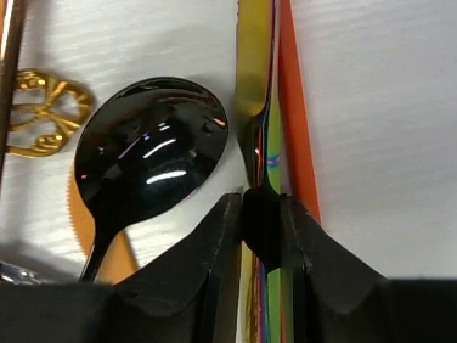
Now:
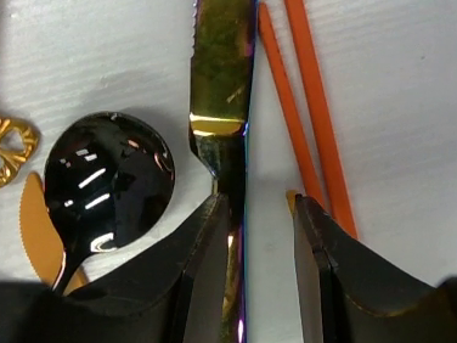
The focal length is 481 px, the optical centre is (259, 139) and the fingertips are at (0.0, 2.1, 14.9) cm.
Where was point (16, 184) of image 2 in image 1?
[66, 152]
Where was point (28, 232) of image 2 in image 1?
[76, 205]
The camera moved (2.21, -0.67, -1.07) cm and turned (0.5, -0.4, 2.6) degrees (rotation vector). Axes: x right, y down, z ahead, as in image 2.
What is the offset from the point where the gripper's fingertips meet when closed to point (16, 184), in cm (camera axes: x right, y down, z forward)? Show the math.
In image 1: (66, 152)
Lens distortion: small
With the camera's turn undone = (66, 152) rotated by (-0.5, 0.4, -2.6) degrees = (71, 165)
Shift in x = 71 - 16 = 55 px
Pixels from centre = 71 - 259 = -188 px
Depth = (focal length × move right - pixels from centre × move ahead) / shift = (481 × 2.21 - (-188) × (-1.07)) / 55 = (1063.01 - 201.16) / 55 = 861.85 / 55 = 15.7 cm
Right of the camera = (x - centre x) × depth / focal length = (16 - 259) × 15.7 / 481 = -7.9 cm
Down from the camera = (y - centre y) × depth / focal length = (184 - 139) × 15.7 / 481 = 1.5 cm
From the fingertips = (right, down, depth) - fingertips = (-7.9, 1.5, 15.7) - (0.0, 2.1, 14.9) = (-7.9, -0.6, 0.8) cm
Between the fingers? no
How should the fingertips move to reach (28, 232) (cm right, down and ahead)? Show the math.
In image 1: (76, 205)
Lens distortion: small
With the camera's turn undone = (76, 205) rotated by (-0.5, 0.4, -2.6) degrees = (83, 217)
Shift in x = 83 - 28 = 55 px
Pixels from centre = 83 - 259 = -176 px
Depth = (focal length × move right - pixels from centre × move ahead) / shift = (481 × 2.21 - (-176) × (-1.07)) / 55 = (1063.01 - 188.32) / 55 = 874.69 / 55 = 15.9 cm
Right of the camera = (x - centre x) × depth / focal length = (28 - 259) × 15.9 / 481 = -7.6 cm
Down from the camera = (y - centre y) × depth / focal length = (232 - 139) × 15.9 / 481 = 3.1 cm
From the fingertips = (right, down, depth) - fingertips = (-7.6, 3.1, 15.9) - (0.0, 2.1, 14.9) = (-7.6, 1.0, 1.0) cm
Between the fingers? no
